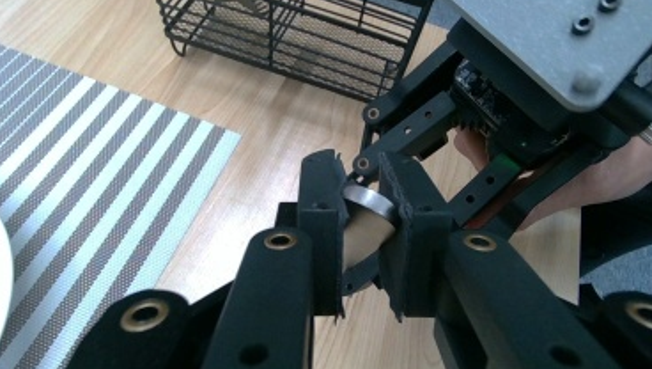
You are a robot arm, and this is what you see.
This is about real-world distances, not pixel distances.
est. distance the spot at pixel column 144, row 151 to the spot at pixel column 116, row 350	284 mm
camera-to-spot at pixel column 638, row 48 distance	89 mm
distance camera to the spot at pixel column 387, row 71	363 mm
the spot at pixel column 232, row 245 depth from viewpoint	279 mm
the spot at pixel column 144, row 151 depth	308 mm
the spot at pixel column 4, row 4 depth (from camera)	366 mm
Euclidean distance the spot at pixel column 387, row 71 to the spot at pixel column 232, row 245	213 mm
